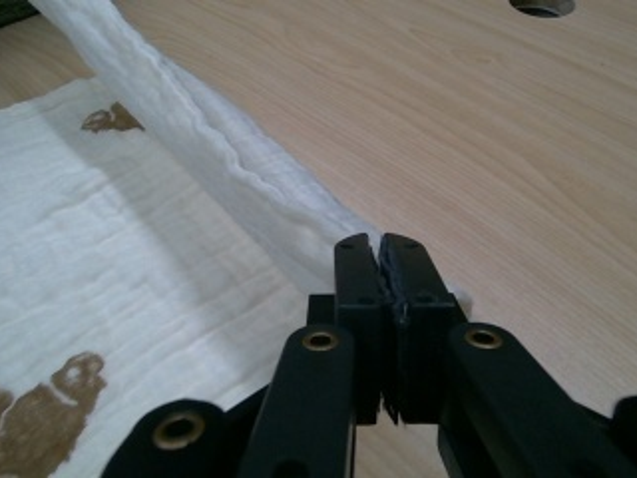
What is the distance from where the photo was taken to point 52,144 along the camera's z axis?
0.260 m

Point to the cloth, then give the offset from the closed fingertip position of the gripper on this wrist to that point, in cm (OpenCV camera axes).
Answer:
[46, 259], offset (-14.3, 0.1, 9.8)

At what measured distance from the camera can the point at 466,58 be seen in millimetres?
286

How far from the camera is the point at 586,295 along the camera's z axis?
18.1cm

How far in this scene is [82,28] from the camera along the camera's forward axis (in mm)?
199

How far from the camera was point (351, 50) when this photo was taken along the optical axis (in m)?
0.300

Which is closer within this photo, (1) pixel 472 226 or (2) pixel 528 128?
(1) pixel 472 226

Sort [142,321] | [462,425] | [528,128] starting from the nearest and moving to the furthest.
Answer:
1. [462,425]
2. [142,321]
3. [528,128]

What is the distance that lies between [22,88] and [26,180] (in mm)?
93

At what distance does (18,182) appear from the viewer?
0.243 meters

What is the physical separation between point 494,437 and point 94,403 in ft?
0.531

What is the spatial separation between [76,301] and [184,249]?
5.0 cm

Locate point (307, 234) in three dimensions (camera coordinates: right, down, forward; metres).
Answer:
(-0.003, -0.001, 0.112)

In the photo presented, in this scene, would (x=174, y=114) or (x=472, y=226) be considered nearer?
(x=174, y=114)

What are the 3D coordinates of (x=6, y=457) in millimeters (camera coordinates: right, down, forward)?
(-112, 78, 159)

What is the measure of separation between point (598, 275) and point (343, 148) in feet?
0.464

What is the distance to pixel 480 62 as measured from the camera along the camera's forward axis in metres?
0.283

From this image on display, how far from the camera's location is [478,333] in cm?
7.0
